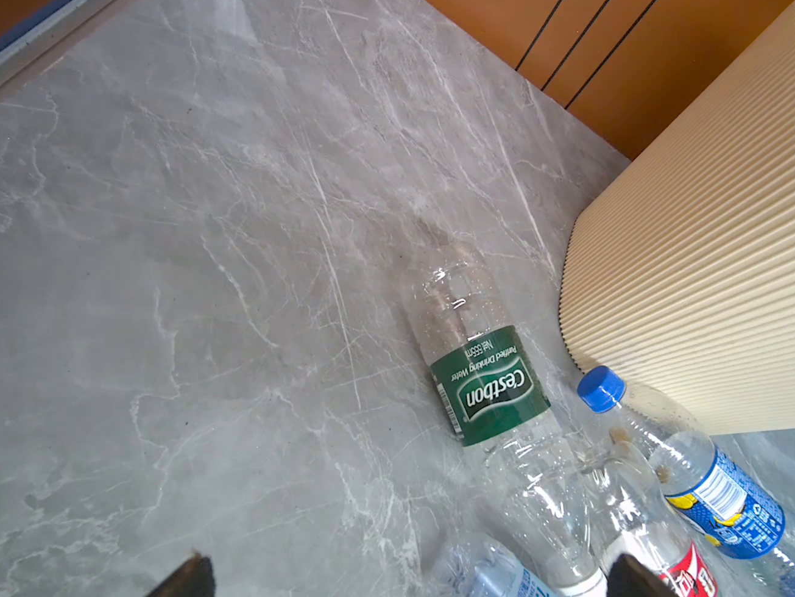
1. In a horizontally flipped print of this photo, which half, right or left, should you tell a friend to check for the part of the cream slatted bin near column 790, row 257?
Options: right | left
left
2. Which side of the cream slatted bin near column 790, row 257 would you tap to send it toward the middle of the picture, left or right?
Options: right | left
right
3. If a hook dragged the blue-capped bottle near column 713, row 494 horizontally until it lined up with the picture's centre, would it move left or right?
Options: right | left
left
